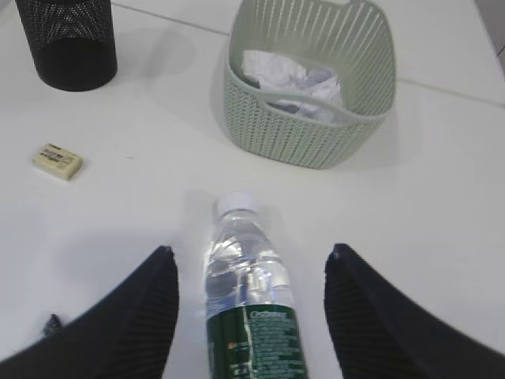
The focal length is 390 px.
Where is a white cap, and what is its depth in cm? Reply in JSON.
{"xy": [235, 200], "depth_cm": 29.8}
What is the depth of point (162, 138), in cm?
37.7
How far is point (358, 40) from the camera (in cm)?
45.2
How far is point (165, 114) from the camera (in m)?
0.40
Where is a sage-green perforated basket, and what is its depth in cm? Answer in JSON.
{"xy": [346, 39], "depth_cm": 46.3}
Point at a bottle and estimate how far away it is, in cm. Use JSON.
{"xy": [253, 335], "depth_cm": 22.4}
